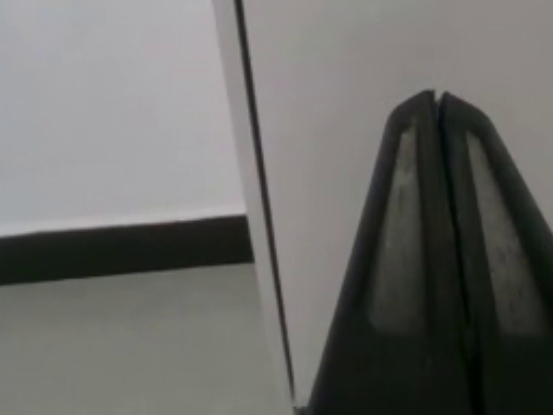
Operator: please estimate depth for the spot at pixel (331, 199)
No need to be exact.
Robot: 38cm
Operator: Quick check: how far is the spot at pixel (551, 87) from the spot at pixel (312, 150)? No need to be exact.
Robot: 13cm
Operator: Which lies at the greater depth: the spot at pixel (208, 61) or the spot at pixel (312, 150)?
Robot: the spot at pixel (208, 61)
Operator: Work out how far the spot at pixel (135, 143) is from the camera's viewpoint. No need to be exact.
Robot: 73cm
Operator: What distance separates the spot at pixel (290, 5) from the camera? No need to be exact.
Robot: 30cm
